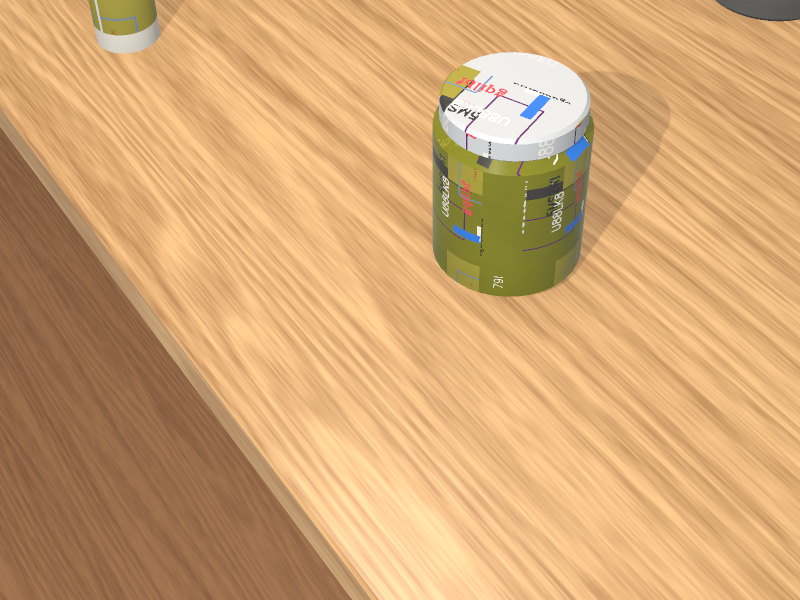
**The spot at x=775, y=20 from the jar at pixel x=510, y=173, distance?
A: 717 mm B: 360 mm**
B: 360 mm

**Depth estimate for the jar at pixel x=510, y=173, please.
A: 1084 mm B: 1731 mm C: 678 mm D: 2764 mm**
C: 678 mm

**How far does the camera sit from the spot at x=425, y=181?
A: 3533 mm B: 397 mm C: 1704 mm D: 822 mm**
D: 822 mm

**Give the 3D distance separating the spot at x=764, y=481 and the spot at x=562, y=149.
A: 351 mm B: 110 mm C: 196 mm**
C: 196 mm

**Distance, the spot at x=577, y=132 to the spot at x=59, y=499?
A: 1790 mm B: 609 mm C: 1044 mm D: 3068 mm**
C: 1044 mm

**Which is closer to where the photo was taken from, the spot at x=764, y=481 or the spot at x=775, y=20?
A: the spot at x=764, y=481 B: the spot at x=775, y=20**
A: the spot at x=764, y=481

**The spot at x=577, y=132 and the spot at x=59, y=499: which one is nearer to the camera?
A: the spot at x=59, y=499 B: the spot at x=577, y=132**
B: the spot at x=577, y=132

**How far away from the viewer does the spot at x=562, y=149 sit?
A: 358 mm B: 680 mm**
B: 680 mm

